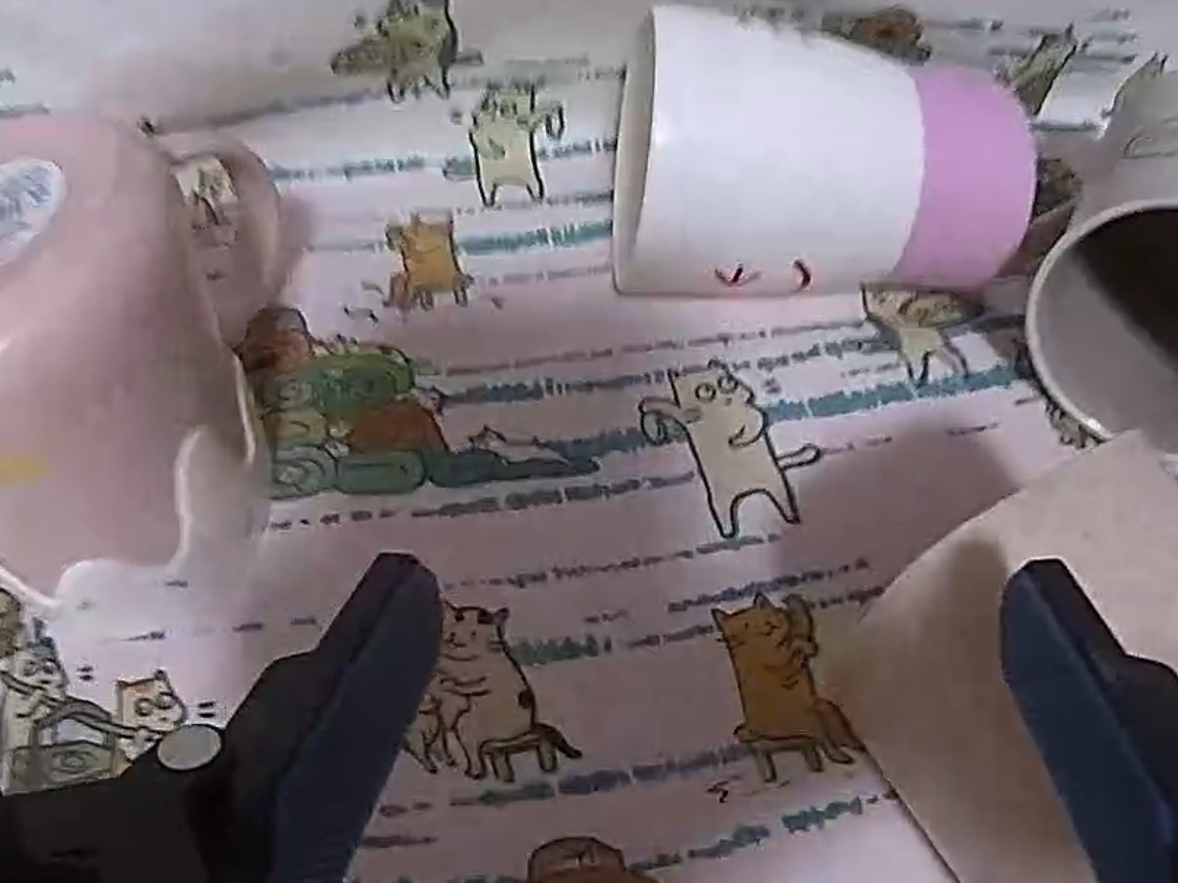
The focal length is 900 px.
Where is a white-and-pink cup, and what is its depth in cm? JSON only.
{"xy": [786, 161], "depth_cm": 21.6}
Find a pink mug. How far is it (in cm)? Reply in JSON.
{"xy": [40, 313], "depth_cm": 11.9}
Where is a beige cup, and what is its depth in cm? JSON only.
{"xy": [1174, 313], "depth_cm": 27.4}
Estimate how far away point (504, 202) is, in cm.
28.3
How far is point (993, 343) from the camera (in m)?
0.263
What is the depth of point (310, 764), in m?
0.073
